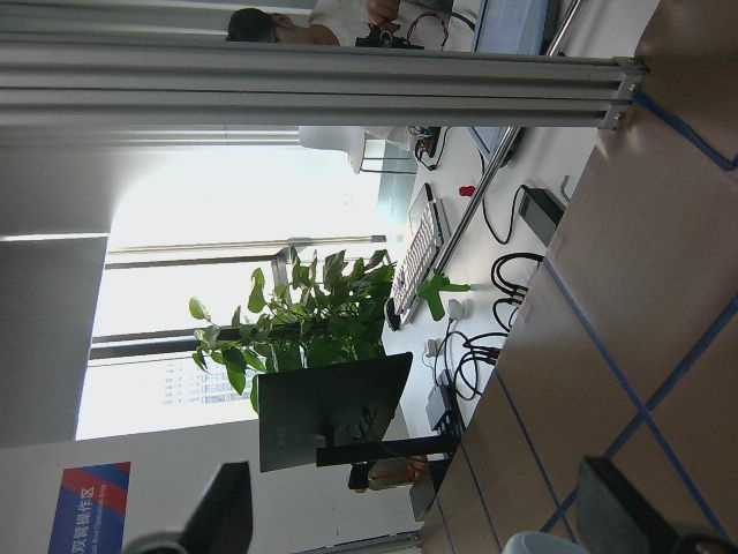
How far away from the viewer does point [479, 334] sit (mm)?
Roughly 1117 millimeters
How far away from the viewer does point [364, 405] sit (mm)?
Roughly 1196 millimeters
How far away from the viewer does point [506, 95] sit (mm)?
Roughly 497 millimeters
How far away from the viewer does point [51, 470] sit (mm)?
Roughly 2481 millimeters
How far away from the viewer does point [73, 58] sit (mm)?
Roughly 400 millimeters
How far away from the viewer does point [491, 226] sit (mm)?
Roughly 1017 millimeters
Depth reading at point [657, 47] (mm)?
Roughly 501 millimeters
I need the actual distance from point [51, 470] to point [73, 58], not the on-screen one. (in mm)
Roughly 2657 millimeters
